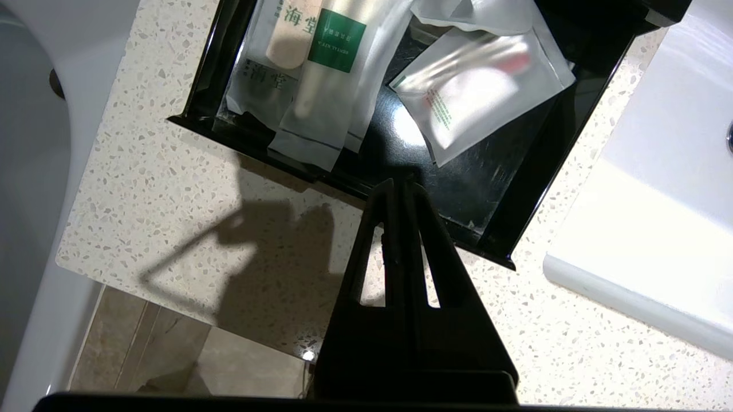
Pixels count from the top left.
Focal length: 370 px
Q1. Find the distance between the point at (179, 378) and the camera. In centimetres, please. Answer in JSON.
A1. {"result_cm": 121.9}

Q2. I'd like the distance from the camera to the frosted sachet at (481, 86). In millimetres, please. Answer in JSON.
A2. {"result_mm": 224}

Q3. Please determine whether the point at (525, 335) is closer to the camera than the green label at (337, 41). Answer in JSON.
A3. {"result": false}

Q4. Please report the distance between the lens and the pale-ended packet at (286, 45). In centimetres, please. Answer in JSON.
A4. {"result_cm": 21.1}

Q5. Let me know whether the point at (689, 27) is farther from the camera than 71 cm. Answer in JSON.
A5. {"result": false}

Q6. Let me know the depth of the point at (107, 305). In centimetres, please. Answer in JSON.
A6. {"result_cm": 53.7}

